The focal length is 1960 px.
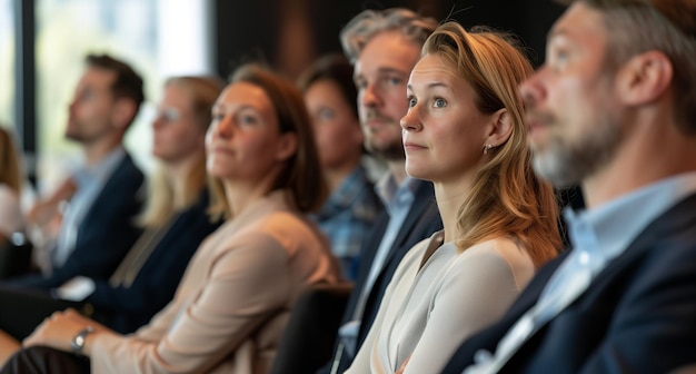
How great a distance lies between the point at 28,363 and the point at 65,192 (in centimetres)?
413

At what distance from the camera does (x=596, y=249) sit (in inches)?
93.3

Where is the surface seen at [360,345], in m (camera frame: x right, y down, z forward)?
(0.02, 0.31, 3.78)

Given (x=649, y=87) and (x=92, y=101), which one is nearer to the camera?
(x=649, y=87)

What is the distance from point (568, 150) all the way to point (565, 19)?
0.62 ft

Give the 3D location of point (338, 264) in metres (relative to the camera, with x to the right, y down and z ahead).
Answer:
(-0.02, 0.20, 5.11)

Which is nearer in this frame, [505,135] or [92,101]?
[505,135]

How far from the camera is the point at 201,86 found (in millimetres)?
6747

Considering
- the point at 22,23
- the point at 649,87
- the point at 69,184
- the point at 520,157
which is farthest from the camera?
the point at 22,23

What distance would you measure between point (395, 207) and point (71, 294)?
139 inches

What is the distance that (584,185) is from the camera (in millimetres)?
2439

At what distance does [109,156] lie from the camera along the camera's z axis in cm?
783

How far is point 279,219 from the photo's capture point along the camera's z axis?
191 inches

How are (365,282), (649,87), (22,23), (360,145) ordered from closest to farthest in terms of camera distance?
(649,87), (365,282), (360,145), (22,23)

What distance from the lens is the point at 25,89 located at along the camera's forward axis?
12.9 m

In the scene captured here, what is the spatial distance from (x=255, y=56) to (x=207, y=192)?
17.2ft

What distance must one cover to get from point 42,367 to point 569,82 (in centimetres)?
233

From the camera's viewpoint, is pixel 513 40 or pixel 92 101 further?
pixel 92 101

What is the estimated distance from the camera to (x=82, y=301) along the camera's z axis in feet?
19.0

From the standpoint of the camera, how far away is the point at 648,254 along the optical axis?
2226 millimetres

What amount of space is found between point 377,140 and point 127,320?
170 cm

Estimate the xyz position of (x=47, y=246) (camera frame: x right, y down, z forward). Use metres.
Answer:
(-1.35, 0.27, 8.82)

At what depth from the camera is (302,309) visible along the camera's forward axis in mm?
4250
